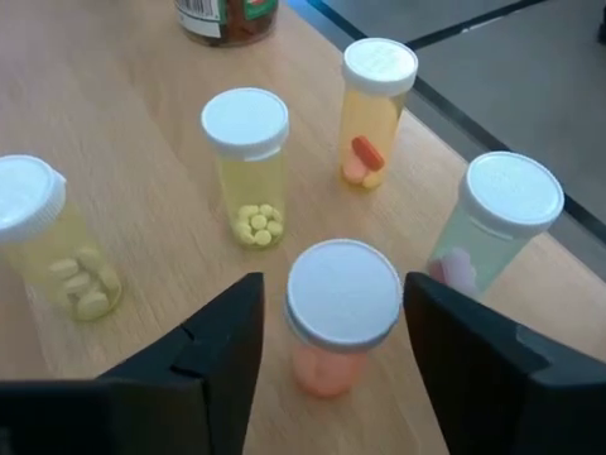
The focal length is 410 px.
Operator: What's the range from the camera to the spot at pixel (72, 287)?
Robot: 5.3 inches.
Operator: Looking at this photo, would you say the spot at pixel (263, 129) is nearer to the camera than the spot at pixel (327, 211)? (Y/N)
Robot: Y.
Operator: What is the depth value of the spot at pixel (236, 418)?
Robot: 3.0 inches.
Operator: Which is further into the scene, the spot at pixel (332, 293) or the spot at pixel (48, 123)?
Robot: The spot at pixel (48, 123).
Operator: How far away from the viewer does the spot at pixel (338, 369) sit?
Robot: 4.1 inches.
